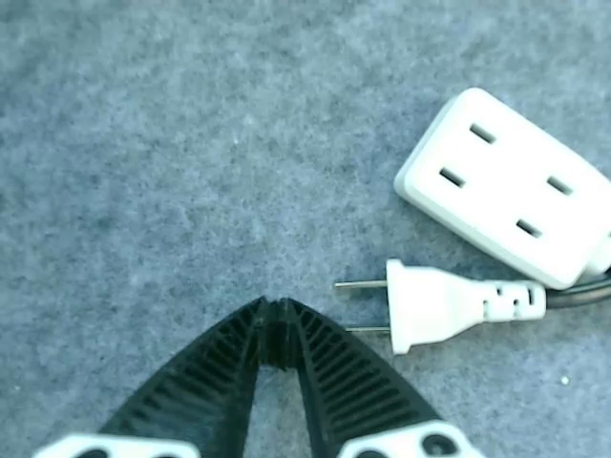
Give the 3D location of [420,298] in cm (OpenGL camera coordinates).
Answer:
(2.6, -1.7, -10.7)

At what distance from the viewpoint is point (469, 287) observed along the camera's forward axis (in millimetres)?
107

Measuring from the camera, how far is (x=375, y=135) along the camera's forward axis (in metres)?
0.119

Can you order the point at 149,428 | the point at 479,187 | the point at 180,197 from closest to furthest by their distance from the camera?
the point at 149,428 → the point at 479,187 → the point at 180,197

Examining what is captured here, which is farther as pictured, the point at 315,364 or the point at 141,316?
the point at 141,316

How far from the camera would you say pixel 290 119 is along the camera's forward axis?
0.392 ft

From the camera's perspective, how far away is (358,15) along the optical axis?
11.8 cm

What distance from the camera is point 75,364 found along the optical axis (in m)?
0.124

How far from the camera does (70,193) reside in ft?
0.402

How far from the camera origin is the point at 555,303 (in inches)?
4.32

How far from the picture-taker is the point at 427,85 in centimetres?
11.8

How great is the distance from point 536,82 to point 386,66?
40 mm

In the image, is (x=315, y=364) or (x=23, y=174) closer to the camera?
(x=315, y=364)

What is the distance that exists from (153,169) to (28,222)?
0.040m

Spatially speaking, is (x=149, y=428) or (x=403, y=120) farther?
(x=403, y=120)

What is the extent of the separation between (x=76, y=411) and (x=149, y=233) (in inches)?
2.21

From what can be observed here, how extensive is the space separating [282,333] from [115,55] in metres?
0.090

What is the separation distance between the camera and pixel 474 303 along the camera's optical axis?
0.107 m

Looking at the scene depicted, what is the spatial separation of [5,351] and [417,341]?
117 millimetres

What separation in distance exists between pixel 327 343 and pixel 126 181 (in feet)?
0.238

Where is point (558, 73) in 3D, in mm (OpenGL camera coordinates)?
(65, 42, -116)

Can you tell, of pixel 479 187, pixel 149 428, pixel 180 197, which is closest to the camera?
pixel 149 428

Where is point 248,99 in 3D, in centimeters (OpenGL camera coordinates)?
(-1.9, 3.6, -12.0)
